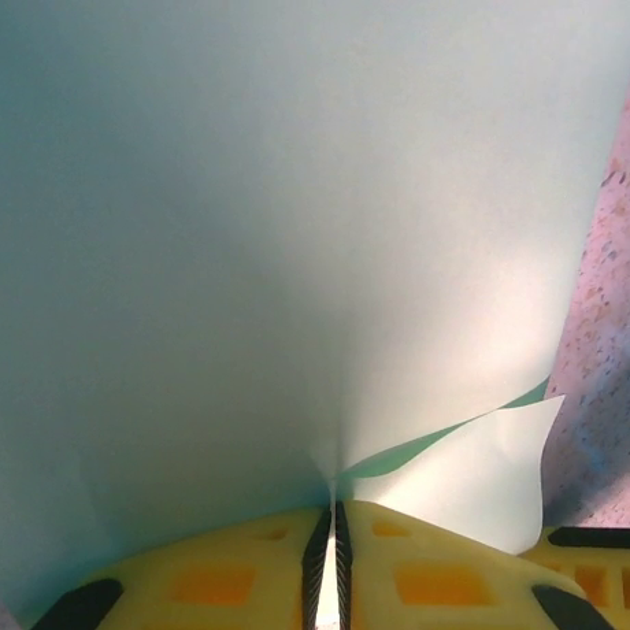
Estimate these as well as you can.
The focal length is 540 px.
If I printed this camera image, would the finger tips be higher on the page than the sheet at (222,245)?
No

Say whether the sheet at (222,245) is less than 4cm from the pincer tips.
No

